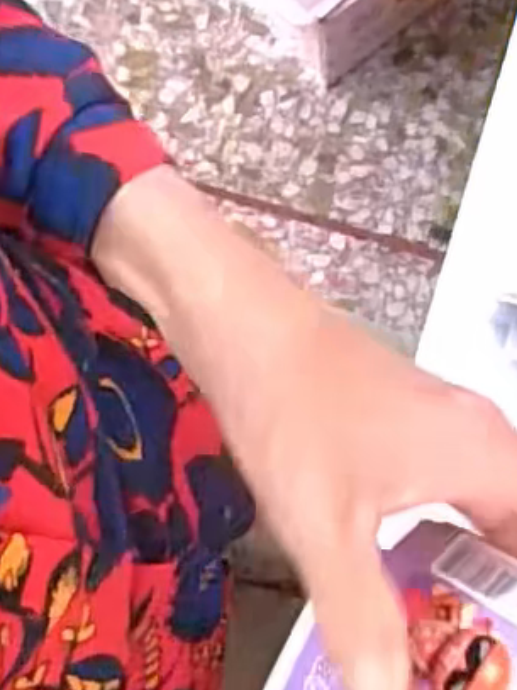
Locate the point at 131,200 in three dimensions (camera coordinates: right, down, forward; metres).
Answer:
(-0.036, -0.041, 0.278)

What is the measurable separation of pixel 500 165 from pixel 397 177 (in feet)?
2.00

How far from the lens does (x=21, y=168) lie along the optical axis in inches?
11.52

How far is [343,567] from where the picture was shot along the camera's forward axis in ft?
0.76

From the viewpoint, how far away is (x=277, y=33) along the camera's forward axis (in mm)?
1140

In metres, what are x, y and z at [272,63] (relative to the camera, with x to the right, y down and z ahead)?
(0.018, -0.335, 1.137)

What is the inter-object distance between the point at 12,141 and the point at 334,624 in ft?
0.56

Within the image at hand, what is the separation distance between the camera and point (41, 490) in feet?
0.94

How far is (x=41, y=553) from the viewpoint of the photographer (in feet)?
0.96

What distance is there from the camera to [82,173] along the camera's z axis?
0.929ft

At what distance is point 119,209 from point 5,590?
0.12 meters

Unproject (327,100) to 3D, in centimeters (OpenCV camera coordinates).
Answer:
(8.3, -28.7, 111.5)

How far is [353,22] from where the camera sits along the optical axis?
107.9 cm

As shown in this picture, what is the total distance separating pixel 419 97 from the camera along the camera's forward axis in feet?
3.70

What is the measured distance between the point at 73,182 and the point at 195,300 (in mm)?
56

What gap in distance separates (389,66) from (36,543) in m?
0.95

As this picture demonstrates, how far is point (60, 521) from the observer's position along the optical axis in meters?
0.30
